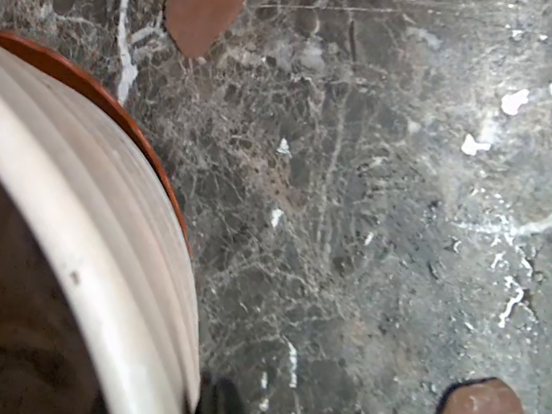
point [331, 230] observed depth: 25 cm
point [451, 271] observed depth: 26 cm
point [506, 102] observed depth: 26 cm
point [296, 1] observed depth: 24 cm
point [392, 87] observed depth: 25 cm
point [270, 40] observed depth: 24 cm
